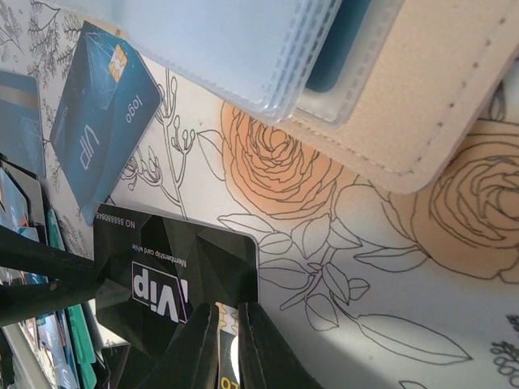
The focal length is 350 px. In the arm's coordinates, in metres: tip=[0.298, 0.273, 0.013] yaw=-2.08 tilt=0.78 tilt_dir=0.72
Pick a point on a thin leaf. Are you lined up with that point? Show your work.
Thin leaf: at (403, 336)
Spot straight below the gripper: (240, 317)
Gap right in the picture ~ 0.041 m
Gap up in the picture ~ 0.010 m, ignoring height (the point only appears below the landing spot because of the viewpoint)
Picture right, in the arm's axes = (cos(yaw), sin(yaw)) = (cos(-2.08), sin(-2.08)) = (-0.487, -0.873)
Picture up, in the arm's axes = (-sin(yaw), cos(yaw)) = (0.873, -0.487)
Move = gap right * picture right + gap up * picture up = 0.041 * (-0.487, -0.873) + 0.010 * (0.873, -0.487) = (-0.011, -0.041) m
Target = tip + move = (0.298, 0.273) + (-0.011, -0.041) = (0.287, 0.232) m
Distance to move = sqrt((-0.011)**2 + (-0.041)**2) = 0.042 m
Lined up (within 0.02 m)? 0.042 >= 0.02, so no
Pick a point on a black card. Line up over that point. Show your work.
Black card: at (181, 262)
Spot straight below the gripper: (240, 317)
Gap right in the picture ~ -0.025 m
Gap up in the picture ~ 0.009 m
Picture right, in the arm's axes = (cos(yaw), sin(yaw)) = (cos(-2.08), sin(-2.08)) = (-0.487, -0.873)
Picture up, in the arm's axes = (-sin(yaw), cos(yaw)) = (0.873, -0.487)
Move = gap right * picture right + gap up * picture up = -0.025 * (-0.487, -0.873) + 0.009 * (0.873, -0.487) = (0.020, 0.017) m
Target = tip + move = (0.298, 0.273) + (0.020, 0.017) = (0.318, 0.290) m
Distance to move = sqrt(0.020**2 + 0.017**2) = 0.026 m
Already lined up (within 0.02 m)? 0.026 >= 0.02, so no
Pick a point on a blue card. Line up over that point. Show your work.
Blue card: at (112, 96)
Spot straight below the gripper: (240, 317)
Gap right in the picture ~ -0.063 m
Gap up in the picture ~ 0.063 m
Picture right, in the arm's axes = (cos(yaw), sin(yaw)) = (cos(-2.08), sin(-2.08)) = (-0.487, -0.873)
Picture up, in the arm's axes = (-sin(yaw), cos(yaw)) = (0.873, -0.487)
Move = gap right * picture right + gap up * picture up = -0.063 * (-0.487, -0.873) + 0.063 * (0.873, -0.487) = (0.086, 0.024) m
Target = tip + move = (0.298, 0.273) + (0.086, 0.024) = (0.384, 0.297) m
Distance to move = sqrt(0.086**2 + 0.024**2) = 0.089 m
Already lined up (within 0.02 m)? 0.089 >= 0.02, so no
